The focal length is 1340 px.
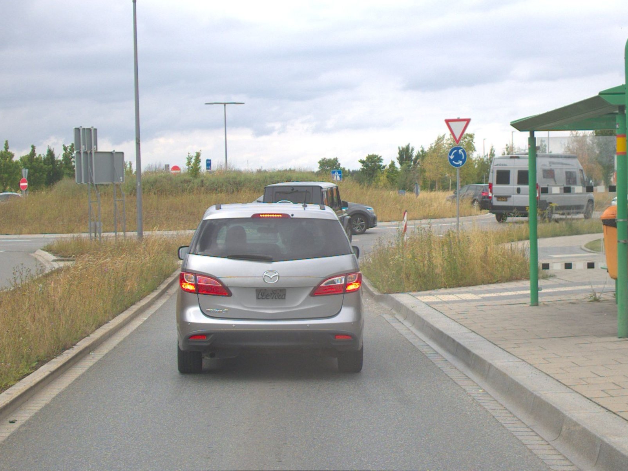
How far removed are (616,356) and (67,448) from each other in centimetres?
537

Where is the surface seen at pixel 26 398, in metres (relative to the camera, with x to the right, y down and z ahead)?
(-2.21, 1.25, 10.30)

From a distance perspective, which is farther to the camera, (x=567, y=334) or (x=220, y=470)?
(x=567, y=334)

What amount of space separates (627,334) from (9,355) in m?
6.19

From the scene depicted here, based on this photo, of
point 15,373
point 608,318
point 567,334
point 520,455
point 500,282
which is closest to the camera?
point 520,455

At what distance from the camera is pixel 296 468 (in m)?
8.02

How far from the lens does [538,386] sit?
1043cm

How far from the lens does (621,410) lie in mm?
9056

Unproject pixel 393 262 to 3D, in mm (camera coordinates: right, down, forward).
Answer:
(1507, 506, 25663)

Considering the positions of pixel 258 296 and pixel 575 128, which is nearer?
pixel 258 296

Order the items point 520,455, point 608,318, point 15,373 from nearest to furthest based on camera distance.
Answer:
1. point 520,455
2. point 15,373
3. point 608,318

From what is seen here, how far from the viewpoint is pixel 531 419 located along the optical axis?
394 inches

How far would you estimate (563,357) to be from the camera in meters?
12.2

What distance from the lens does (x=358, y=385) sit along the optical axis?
38.7ft

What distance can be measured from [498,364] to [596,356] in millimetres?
937

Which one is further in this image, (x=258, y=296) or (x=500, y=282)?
(x=500, y=282)

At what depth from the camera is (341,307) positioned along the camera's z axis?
1183 cm

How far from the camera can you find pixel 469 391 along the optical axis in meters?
11.4

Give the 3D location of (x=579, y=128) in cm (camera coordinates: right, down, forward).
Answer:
(346, -138, 1760)

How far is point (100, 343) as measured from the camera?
14.6m

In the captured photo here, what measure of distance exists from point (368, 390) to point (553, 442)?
9.35 ft

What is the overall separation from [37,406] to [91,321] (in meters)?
4.97

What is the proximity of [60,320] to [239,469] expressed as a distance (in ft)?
21.1
